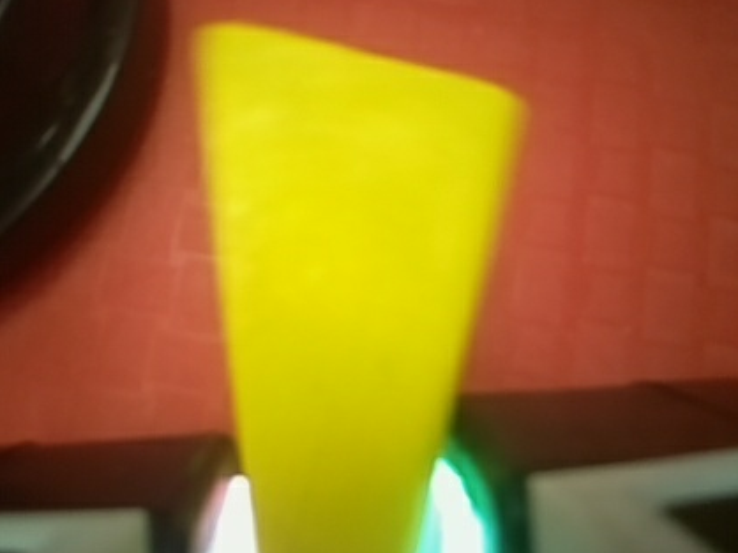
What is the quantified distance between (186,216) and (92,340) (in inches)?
0.78

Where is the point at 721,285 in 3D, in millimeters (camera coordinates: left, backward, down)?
(-47, -78, 1)

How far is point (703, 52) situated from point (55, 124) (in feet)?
0.292

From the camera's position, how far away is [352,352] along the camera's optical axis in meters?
0.068

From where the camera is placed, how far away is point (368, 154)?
0.073 meters

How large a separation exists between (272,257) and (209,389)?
0.018 metres

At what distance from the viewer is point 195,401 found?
0.071m

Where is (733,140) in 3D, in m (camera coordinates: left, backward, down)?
(-0.052, -0.082, -0.019)

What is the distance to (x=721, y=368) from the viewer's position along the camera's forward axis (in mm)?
75

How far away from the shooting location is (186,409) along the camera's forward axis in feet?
0.231

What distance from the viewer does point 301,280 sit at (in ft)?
0.228

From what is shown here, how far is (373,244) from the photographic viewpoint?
7.0 centimetres

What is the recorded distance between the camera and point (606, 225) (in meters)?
0.078

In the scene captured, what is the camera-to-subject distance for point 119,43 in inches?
2.68

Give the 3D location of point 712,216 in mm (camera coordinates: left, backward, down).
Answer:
(-47, -79, -8)

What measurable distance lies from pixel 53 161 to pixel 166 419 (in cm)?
3.4

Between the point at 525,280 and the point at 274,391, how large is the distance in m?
0.035

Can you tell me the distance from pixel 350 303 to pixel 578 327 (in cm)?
3.0
